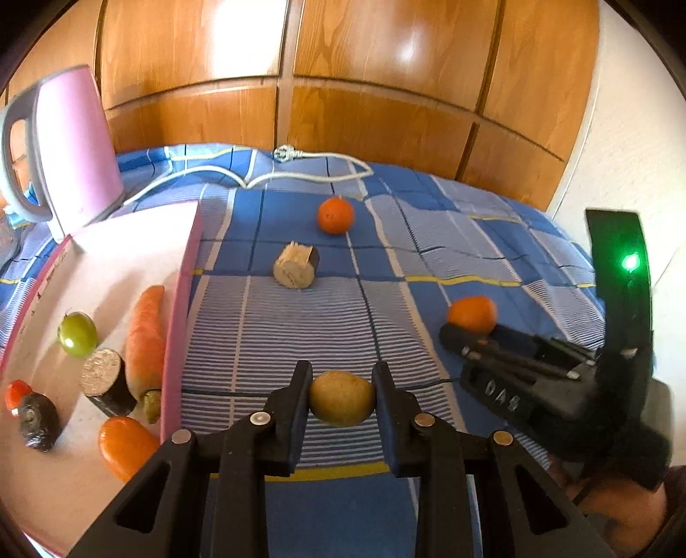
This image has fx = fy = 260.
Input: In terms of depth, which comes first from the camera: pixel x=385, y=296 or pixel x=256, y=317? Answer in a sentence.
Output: Of pixel x=256, y=317 and pixel x=385, y=296, the one nearer the lens is pixel x=256, y=317.
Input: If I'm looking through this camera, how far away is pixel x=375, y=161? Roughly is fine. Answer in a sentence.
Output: The depth of pixel x=375, y=161 is 46 centimeters.
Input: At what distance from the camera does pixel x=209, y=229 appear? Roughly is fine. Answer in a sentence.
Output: In this image, the depth of pixel x=209, y=229 is roughly 25 centimeters.
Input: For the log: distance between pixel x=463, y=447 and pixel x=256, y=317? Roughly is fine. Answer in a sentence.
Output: Between pixel x=463, y=447 and pixel x=256, y=317, the distance is 15 centimeters.
